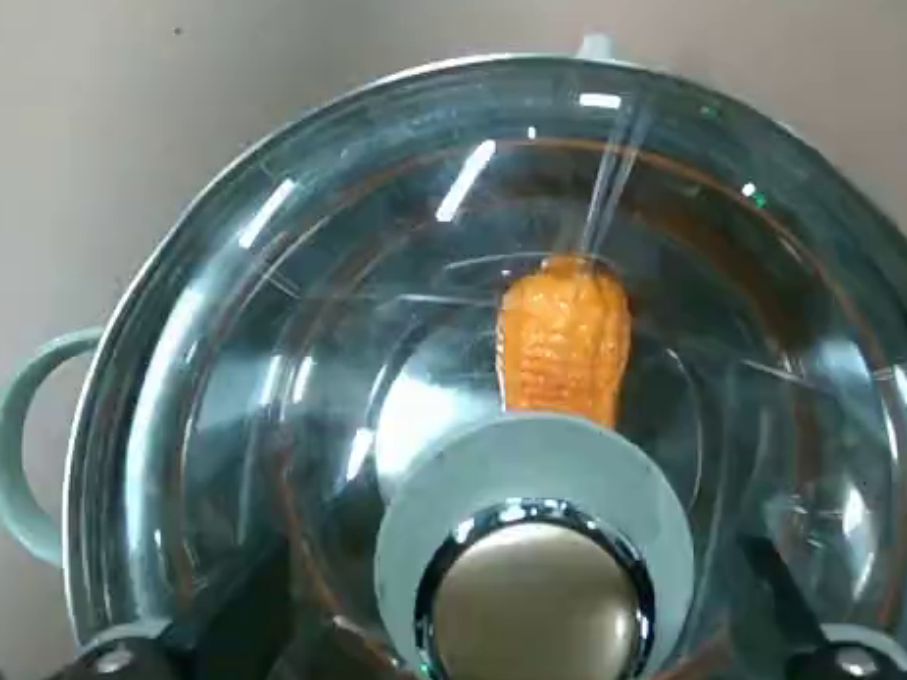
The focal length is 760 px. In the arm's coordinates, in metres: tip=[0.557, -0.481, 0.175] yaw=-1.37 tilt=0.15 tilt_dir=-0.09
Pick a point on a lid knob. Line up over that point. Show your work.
Lid knob: pixel (535, 592)
Spot straight below the gripper: (515, 551)
Gap right in the picture ≈ 0.004 m
Gap up in the picture ≈ 0.004 m
Picture right, in the arm's axes = (cos(yaw), sin(yaw)) = (cos(-1.37), sin(-1.37)) = (0.199, -0.980)
Picture up, in the arm's axes = (-sin(yaw), cos(yaw)) = (0.980, 0.199)
Move = gap right × picture right + gap up × picture up = 0.004 × (0.199, -0.980) + 0.004 × (0.980, 0.199) = (0.005, -0.003) m
Target = tip + move = (0.557, -0.481) + (0.005, -0.003) = (0.562, -0.484) m
Length of the move = √(0.005² + (-0.003)²) = 0.006 m
Lined up before the move (within 0.02 m)? 0.006 < 0.02, so yes
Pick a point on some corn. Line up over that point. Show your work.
Corn: pixel (561, 338)
Spot straight below the gripper: (515, 551)
Gap right in the picture ≈ 0.011 m
Gap up in the picture ≈ 0.043 m
Picture right, in the arm's axes = (cos(yaw), sin(yaw)) = (cos(-1.37), sin(-1.37)) = (0.199, -0.980)
Picture up, in the arm's axes = (-sin(yaw), cos(yaw)) = (0.980, 0.199)
Move = gap right × picture right + gap up × picture up = 0.011 × (0.199, -0.980) + 0.043 × (0.980, 0.199) = (0.044, -0.002) m
Target = tip + move = (0.557, -0.481) + (0.044, -0.002) = (0.601, -0.483) m
Length of the move = √(0.044² + (-0.002)²) = 0.044 m
Lined up before the move (within 0.02 m)? 0.044 ≥ 0.02, so no
